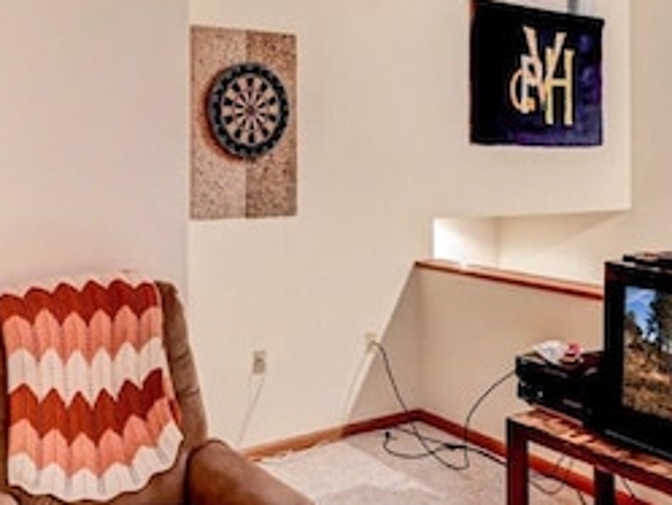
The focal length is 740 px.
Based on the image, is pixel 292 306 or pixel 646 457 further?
pixel 292 306

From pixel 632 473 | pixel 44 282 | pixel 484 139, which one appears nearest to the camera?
pixel 44 282

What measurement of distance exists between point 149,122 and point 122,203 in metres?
0.32

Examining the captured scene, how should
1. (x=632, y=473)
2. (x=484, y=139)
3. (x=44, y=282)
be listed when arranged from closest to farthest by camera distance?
(x=44, y=282) < (x=632, y=473) < (x=484, y=139)

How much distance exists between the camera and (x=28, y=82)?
7.67ft

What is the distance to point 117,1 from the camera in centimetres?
252

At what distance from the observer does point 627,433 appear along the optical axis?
2.91 m

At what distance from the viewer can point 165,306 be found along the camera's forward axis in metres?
2.46

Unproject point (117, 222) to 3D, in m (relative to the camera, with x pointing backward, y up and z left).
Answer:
(-2.63, 0.11, 0.81)

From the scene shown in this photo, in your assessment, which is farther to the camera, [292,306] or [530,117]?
[530,117]

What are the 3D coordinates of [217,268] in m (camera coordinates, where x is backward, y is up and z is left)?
(-3.45, -0.07, 0.57)

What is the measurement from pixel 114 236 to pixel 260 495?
3.48 feet

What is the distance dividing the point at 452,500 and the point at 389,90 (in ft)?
6.51

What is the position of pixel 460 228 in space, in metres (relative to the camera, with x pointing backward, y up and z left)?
(-5.54, 0.20, -0.81)

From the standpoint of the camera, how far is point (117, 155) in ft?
8.53

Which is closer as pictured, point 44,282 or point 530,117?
point 44,282

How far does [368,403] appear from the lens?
4178 millimetres

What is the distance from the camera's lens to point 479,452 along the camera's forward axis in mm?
4023

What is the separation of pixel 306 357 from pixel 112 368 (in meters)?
1.66

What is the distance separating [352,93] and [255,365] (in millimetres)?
1457

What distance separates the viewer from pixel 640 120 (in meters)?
5.40

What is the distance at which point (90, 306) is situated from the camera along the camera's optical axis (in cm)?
229

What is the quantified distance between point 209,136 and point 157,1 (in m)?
0.81
